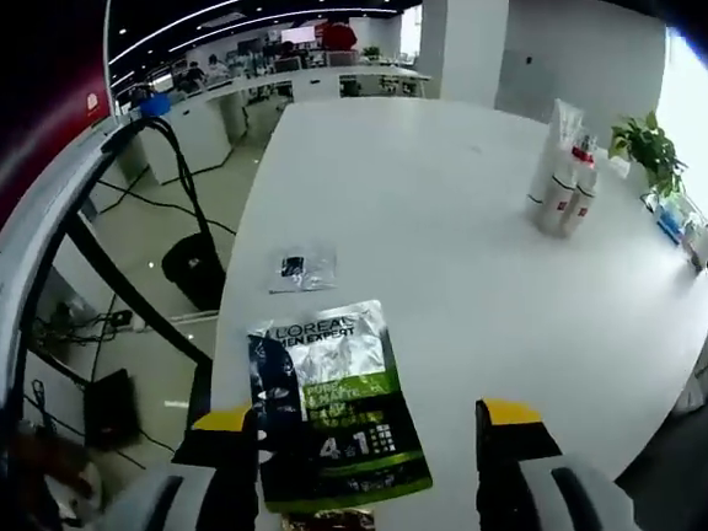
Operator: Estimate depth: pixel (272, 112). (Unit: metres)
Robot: Maybe 3.685 m.
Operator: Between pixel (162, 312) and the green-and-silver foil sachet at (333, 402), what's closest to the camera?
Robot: Going with the green-and-silver foil sachet at (333, 402).
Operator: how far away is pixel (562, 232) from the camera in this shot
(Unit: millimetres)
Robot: Around 289 mm.
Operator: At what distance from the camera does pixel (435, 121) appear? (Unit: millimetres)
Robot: Estimated at 613 mm.
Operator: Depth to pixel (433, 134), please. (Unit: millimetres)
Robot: Estimated at 525 mm.
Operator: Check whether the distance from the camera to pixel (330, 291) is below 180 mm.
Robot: No.
